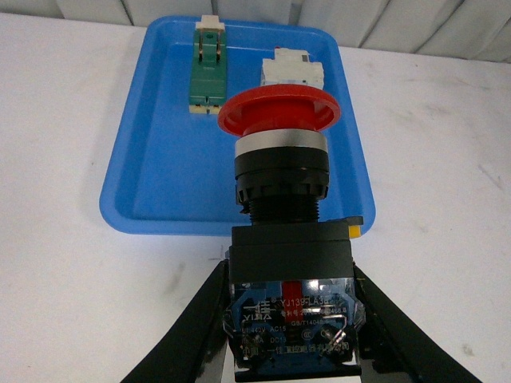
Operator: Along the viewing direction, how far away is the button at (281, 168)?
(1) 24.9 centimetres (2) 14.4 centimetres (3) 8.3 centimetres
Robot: (3) 8.3 centimetres
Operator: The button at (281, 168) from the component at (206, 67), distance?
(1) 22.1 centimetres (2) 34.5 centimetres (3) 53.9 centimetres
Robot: (2) 34.5 centimetres
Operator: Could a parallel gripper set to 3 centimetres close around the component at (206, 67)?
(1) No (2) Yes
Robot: (1) No
